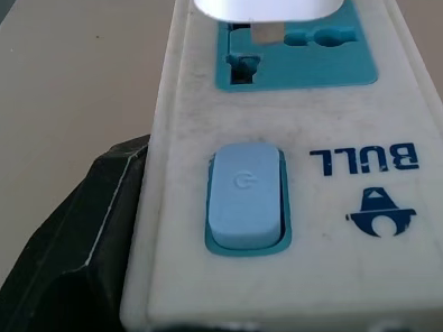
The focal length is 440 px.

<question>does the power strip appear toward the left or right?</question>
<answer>right</answer>
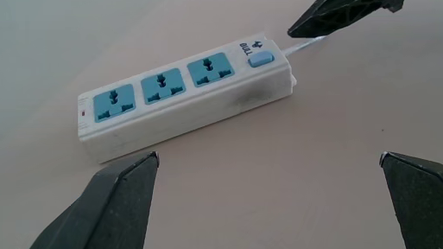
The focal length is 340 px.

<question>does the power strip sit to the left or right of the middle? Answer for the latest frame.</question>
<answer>left</answer>
